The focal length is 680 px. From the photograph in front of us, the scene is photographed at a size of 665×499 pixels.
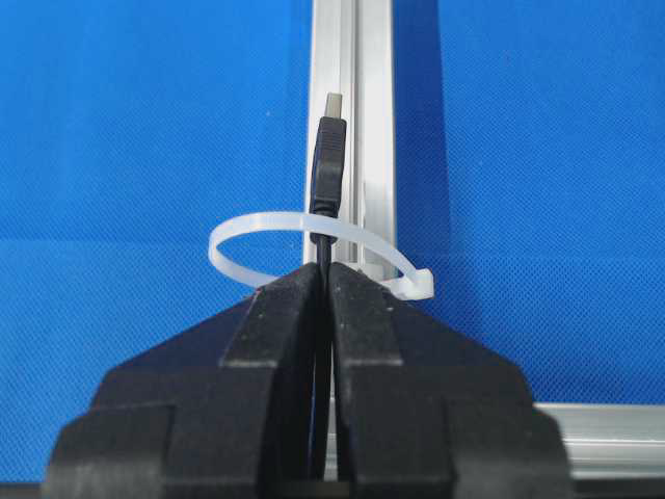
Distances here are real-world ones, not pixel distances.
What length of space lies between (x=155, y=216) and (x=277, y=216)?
0.355 feet

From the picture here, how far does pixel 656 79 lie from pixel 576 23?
0.04 meters

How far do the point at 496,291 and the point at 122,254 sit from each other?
0.443 ft

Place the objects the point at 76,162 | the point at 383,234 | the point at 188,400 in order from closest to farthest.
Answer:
the point at 188,400
the point at 383,234
the point at 76,162

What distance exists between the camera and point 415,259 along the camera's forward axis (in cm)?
24.4

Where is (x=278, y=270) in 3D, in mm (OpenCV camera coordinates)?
(-18, 4, 242)

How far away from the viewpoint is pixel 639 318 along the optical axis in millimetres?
234

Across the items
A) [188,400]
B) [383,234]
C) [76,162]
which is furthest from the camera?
[76,162]

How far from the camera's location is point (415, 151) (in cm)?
26.4

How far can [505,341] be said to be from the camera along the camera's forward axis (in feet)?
0.76

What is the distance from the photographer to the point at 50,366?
228 mm

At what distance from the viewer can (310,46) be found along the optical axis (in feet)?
0.94

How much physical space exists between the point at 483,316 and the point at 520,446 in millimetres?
173

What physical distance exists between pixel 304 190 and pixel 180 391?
0.612 feet

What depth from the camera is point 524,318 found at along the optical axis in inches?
9.22

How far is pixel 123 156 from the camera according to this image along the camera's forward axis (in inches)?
10.38

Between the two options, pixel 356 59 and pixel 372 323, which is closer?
pixel 372 323

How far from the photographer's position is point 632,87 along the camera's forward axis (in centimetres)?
27.5

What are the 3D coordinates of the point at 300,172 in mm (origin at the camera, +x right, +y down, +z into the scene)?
(-11, -33, 260)

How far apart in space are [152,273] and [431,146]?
4.62 inches

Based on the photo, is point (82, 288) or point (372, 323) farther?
point (82, 288)

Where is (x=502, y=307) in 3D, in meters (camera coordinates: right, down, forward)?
(0.061, 0.017, 0.236)
